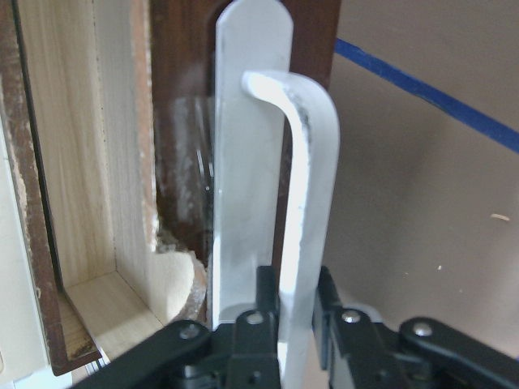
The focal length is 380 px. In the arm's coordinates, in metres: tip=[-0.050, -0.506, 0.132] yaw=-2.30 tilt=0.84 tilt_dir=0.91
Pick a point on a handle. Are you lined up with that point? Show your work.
Handle: pixel (312, 203)
Spot straight below the gripper: (444, 214)
Offset right in the picture ~ 0.030 m, ignoring height (the point only appears left of the landing spot because of the viewpoint)
Offset up in the picture ~ 0.046 m
Picture right, in the arm's axes = (cos(yaw), sin(yaw)) = (cos(-2.30), sin(-2.30)) = (-0.666, -0.746)
Picture up, in the arm's axes = (-sin(yaw), cos(yaw)) = (0.746, -0.666)
Move = offset right * picture right + offset up * picture up = 0.030 * (-0.666, -0.746) + 0.046 * (0.746, -0.666) = (0.014, -0.053) m
New position = tip + move = (-0.050, -0.506) + (0.014, -0.053) = (-0.036, -0.559) m
Length of the move = sqrt(0.014**2 + (-0.053)**2) = 0.055 m
Lined up (within 0.02 m)? 0.055 >= 0.02, so no
